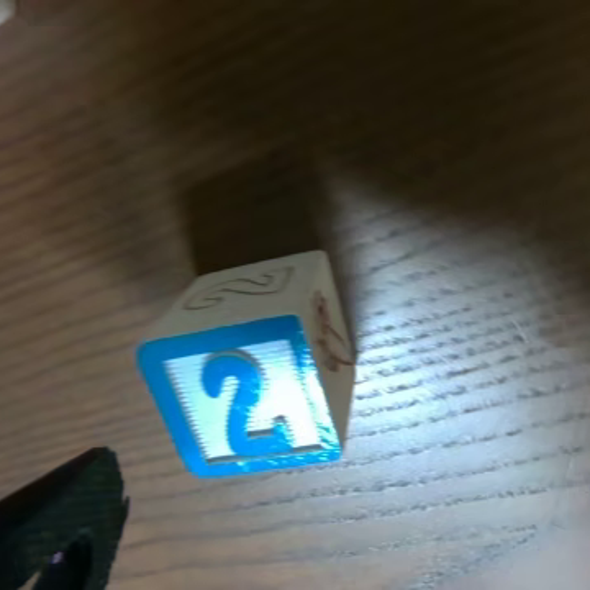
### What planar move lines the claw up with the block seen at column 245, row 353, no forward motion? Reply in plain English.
The horizontal and vertical correction to target the block seen at column 245, row 353 is 17 mm to the left and 27 mm up.

